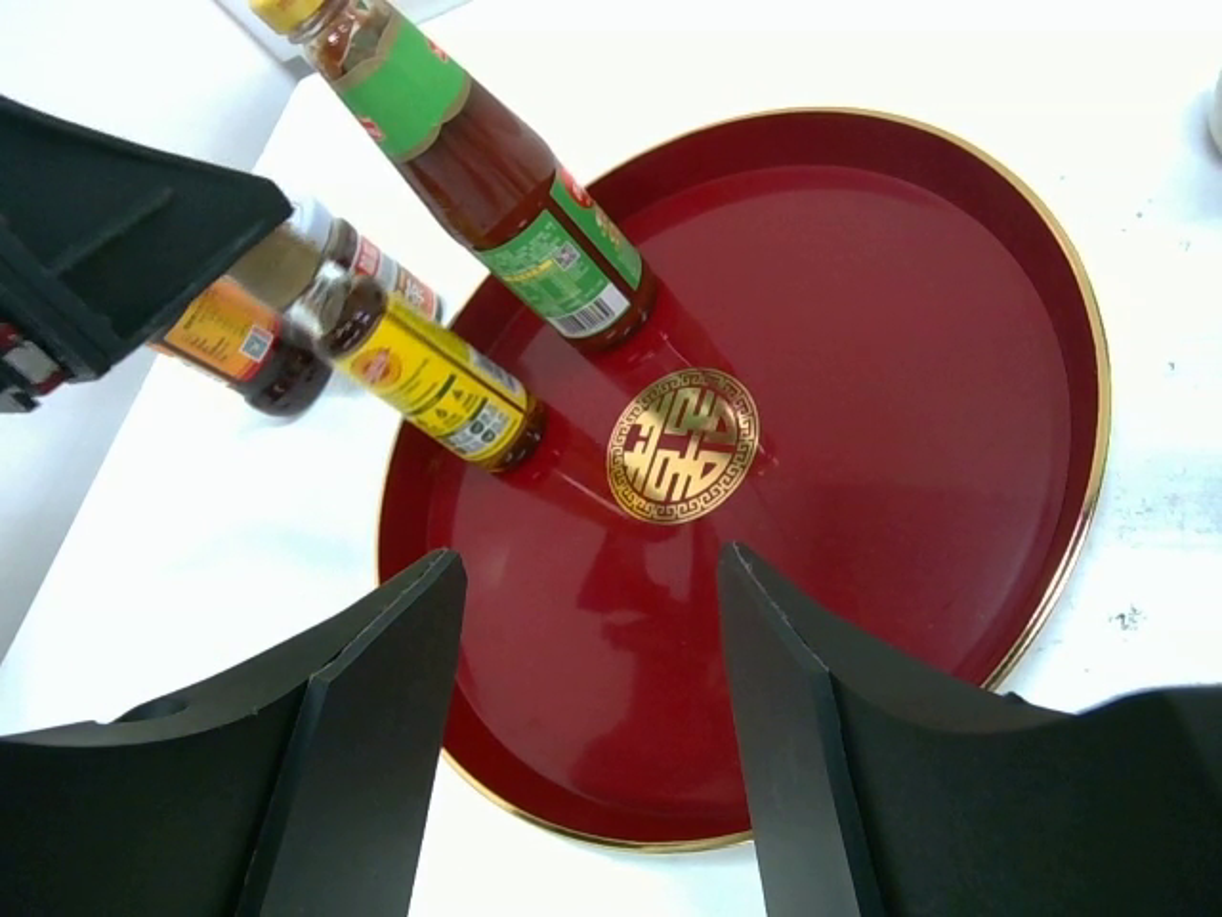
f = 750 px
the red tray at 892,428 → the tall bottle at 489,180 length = 169 millimeters
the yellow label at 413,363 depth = 295 millimeters
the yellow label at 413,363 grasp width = 40 millimeters
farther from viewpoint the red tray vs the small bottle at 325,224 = the small bottle
